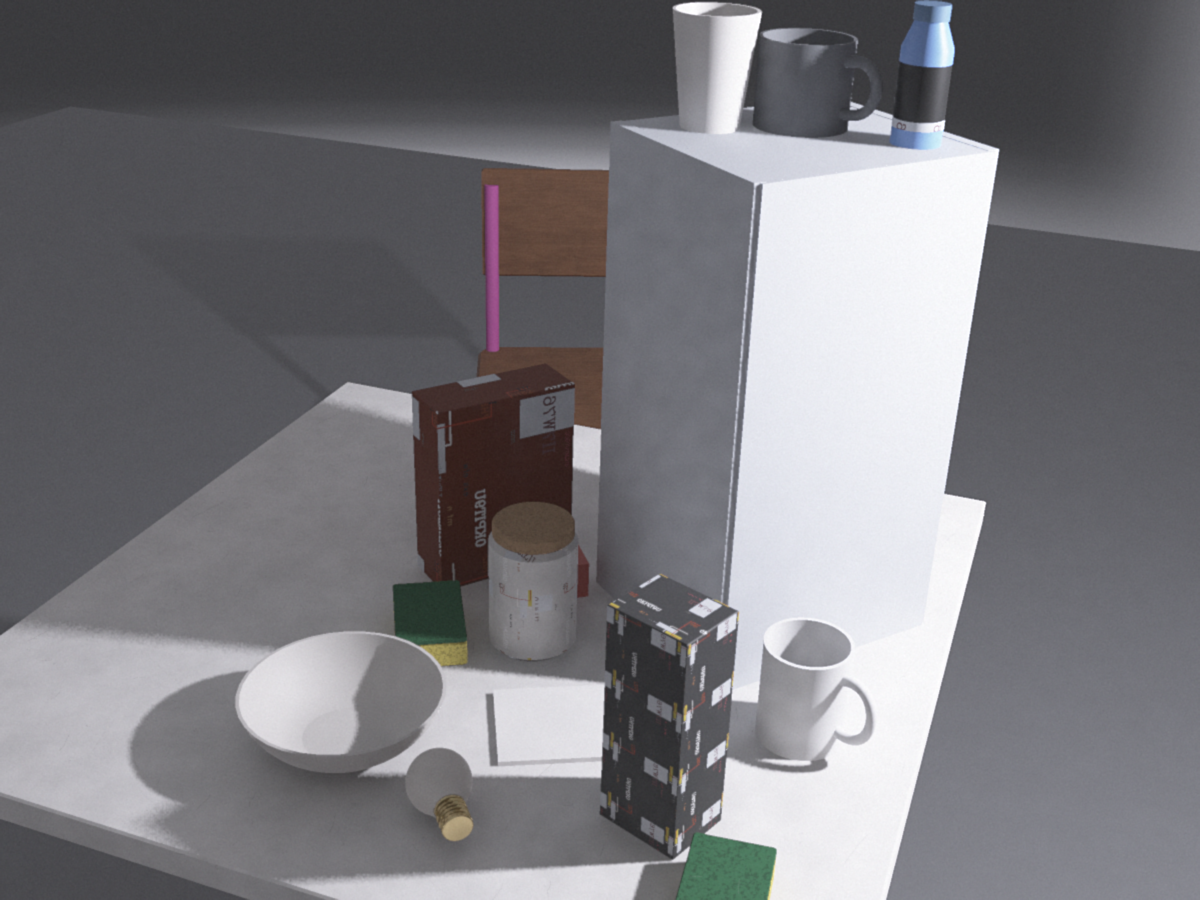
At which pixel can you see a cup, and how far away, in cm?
(713, 63), 117.0 cm

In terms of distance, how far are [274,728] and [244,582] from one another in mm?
270

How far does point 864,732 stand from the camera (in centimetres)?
116.5

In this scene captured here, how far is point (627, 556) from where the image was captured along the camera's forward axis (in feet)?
4.508

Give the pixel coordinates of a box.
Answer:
(666,712)

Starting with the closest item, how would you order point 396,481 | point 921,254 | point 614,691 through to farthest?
point 614,691 < point 921,254 < point 396,481

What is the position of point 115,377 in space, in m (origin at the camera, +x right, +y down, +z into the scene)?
(-1.369, -0.205, 3.885)

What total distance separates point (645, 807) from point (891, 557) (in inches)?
15.23

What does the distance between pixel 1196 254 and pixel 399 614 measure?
15.244 ft

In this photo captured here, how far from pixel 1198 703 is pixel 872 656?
1.613 meters

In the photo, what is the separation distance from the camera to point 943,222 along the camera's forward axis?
1178 mm

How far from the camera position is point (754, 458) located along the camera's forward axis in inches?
46.36

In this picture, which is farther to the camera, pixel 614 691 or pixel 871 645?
pixel 871 645

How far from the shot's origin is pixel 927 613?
55.58 inches

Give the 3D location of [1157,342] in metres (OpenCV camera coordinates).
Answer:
(1.765, -0.340, 4.355)

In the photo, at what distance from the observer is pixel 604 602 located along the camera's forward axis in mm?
1413

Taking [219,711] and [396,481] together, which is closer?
[219,711]

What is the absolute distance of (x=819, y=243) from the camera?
1117 mm

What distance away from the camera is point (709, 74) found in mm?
1175
